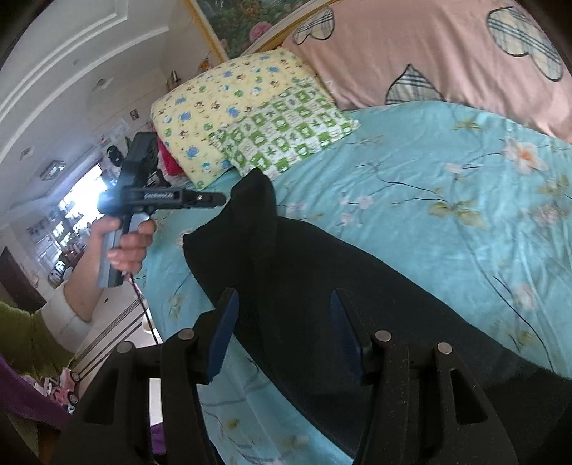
1. Is it the case that the surface at (256, 144) is closer to the camera than the surface at (181, 334)? (Y/N)
N
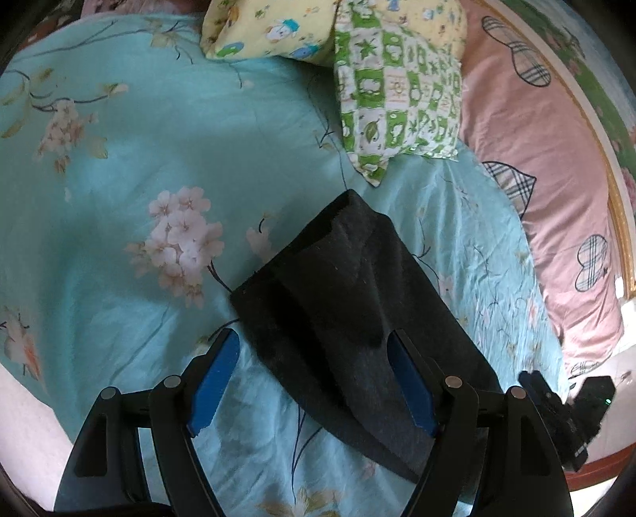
2. Is it the case that the surface at (118, 236) is closer to the camera than the surface at (468, 100)? (Y/N)
Y
